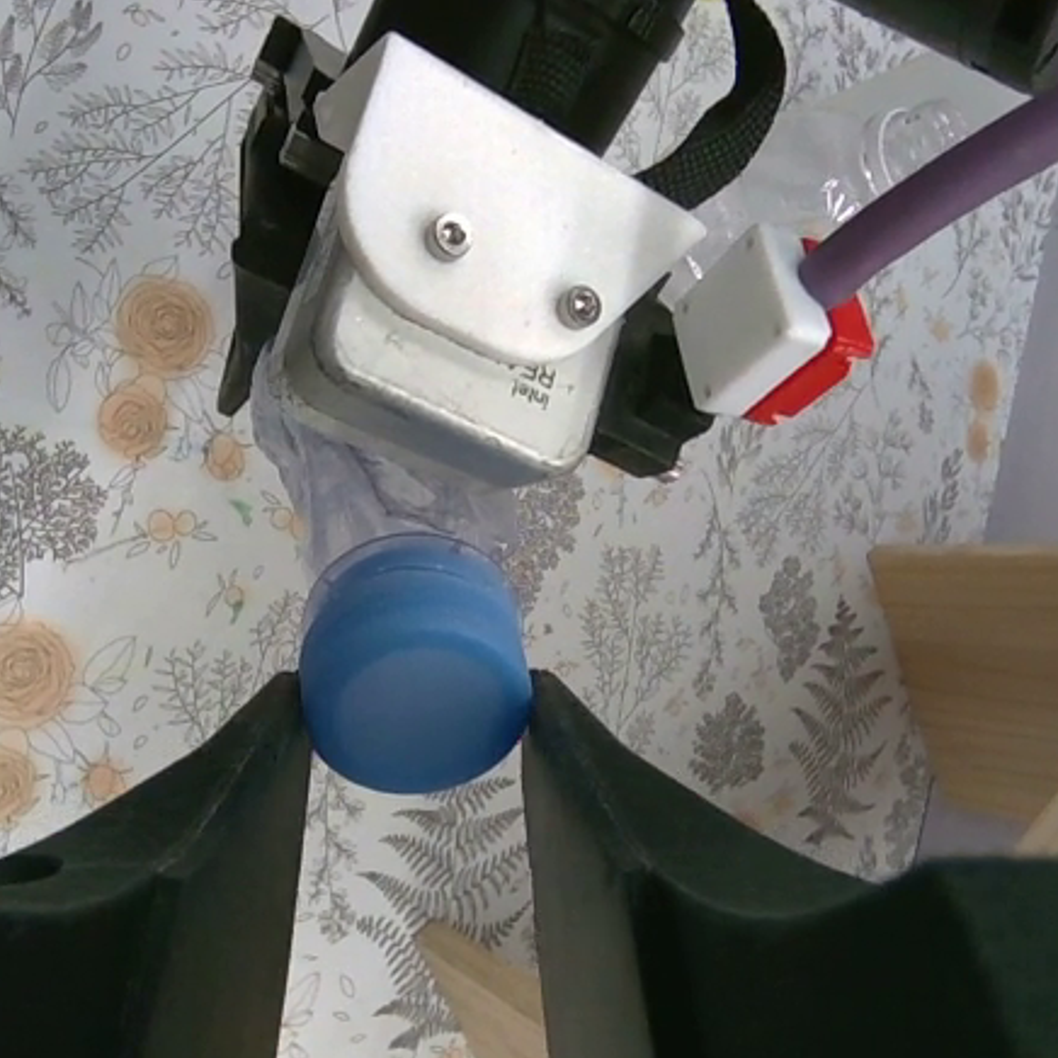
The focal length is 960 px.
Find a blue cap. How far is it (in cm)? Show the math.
Location: (416, 680)
Edge pixels: (414, 532), (414, 792)
Size in the image = 792 - 532 = 260 px
True size ~ 3.7 cm
Depth = focal length * true size / size in the image = 960 * 3.7 / 260 = 13.7 cm
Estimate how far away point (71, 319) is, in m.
0.363
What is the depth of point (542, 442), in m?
0.127
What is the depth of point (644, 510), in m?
0.515
